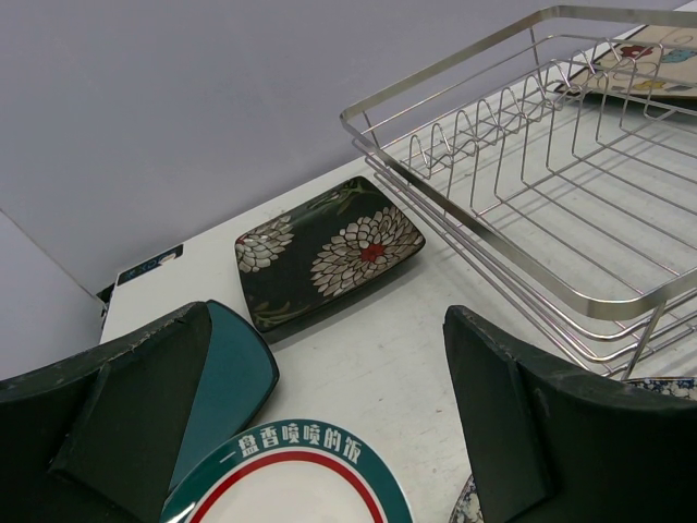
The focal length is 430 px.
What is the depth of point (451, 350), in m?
0.14
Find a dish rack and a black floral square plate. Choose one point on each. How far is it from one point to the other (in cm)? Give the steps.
Dish rack: at (555, 180), depth ≈ 45.8 cm
Black floral square plate: at (316, 253), depth ≈ 50.1 cm
Offset across the image ≈ 27.2 cm
Depth offset = 50.1 - 45.8 = 4.3 cm
Distance = sqrt(offset across the image^2 + depth offset^2) = sqrt(27.2^2 + 4.3^2) = 27.5 cm
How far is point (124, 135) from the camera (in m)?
0.56
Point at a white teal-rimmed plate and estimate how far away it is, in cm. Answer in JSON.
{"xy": [306, 471], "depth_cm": 30.9}
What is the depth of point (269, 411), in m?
0.37
